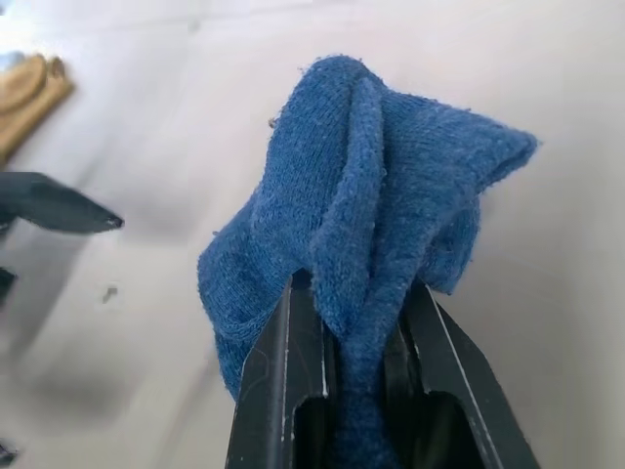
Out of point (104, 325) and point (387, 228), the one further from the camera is point (104, 325).
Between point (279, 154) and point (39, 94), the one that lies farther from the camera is point (39, 94).
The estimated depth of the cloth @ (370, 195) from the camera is 7.3 centimeters.
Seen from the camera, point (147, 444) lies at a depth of 13.1 centimeters.
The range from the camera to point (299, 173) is 8.6 centimeters.
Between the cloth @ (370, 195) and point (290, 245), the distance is 2.3 centimeters.
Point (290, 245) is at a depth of 8.6 centimeters.
